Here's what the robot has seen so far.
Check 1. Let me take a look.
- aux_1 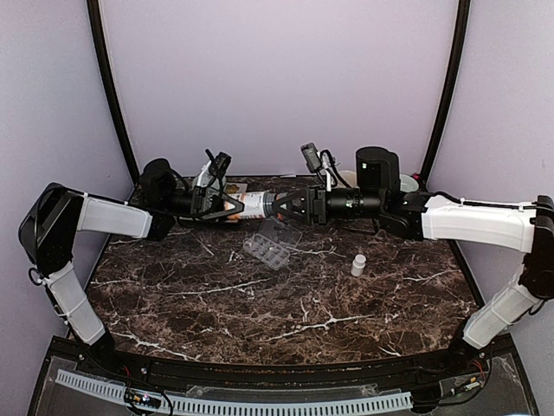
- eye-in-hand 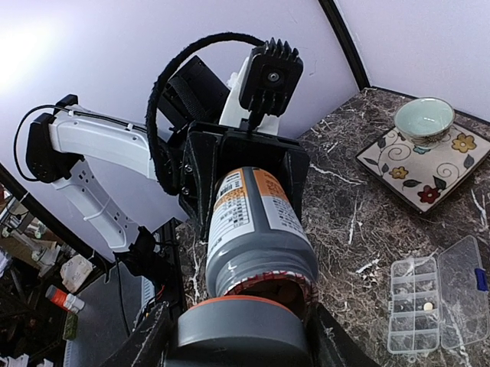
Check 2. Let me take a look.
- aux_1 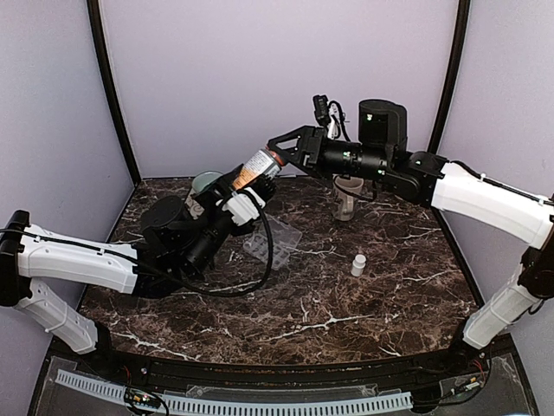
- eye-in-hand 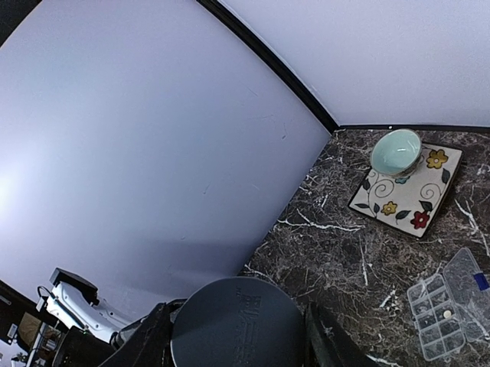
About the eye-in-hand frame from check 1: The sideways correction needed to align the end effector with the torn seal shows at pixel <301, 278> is 0.9 inches to the right.
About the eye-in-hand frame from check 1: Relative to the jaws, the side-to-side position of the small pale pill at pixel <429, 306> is 9.4 inches to the right.
